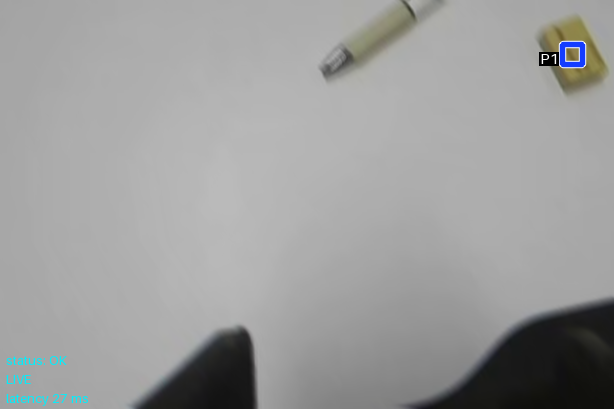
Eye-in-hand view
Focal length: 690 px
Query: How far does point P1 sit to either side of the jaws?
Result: Right by 9 cm
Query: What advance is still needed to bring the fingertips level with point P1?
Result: 24 cm
